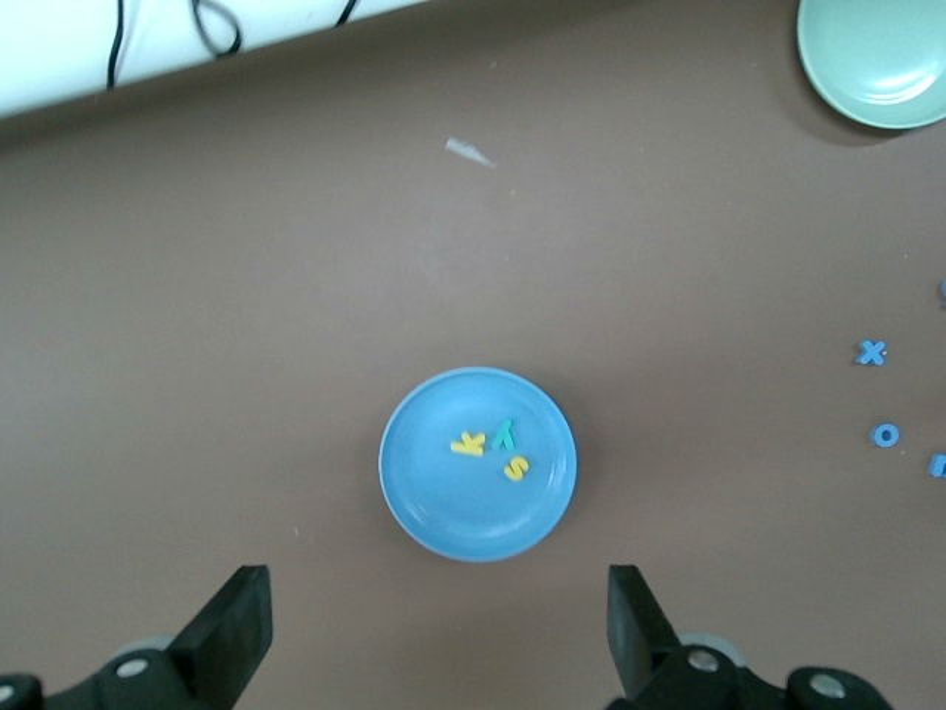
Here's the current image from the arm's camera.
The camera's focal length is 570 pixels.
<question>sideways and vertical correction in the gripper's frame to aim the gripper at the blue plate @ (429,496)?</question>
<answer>left by 40 mm; down by 114 mm</answer>
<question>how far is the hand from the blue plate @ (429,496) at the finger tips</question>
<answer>435 mm</answer>
